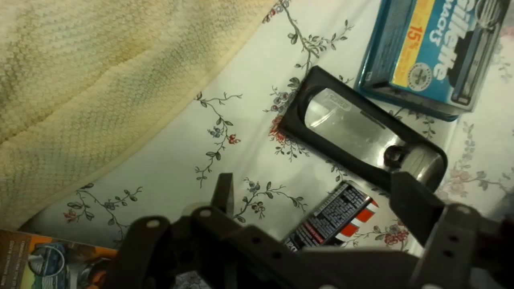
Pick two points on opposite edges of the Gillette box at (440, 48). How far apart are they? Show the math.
Actual size ~ 9.3 cm
Opposite edges: (374, 27), (489, 64)
Apparent size = sqrt((489 - 374)**2 + (64 - 27)**2) = 121 px
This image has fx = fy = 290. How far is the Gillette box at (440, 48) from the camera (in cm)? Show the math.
Distance from the camera = focal length * actual size / apparent size = 290 * 9.3 / 121 = 22.3 cm
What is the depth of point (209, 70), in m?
0.221
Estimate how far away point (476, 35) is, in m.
0.226
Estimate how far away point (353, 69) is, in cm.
24.2
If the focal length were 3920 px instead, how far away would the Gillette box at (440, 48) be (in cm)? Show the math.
Distance from the camera = focal length * actual size / apparent size = 3920 * 9.3 / 121 = 301.3 cm
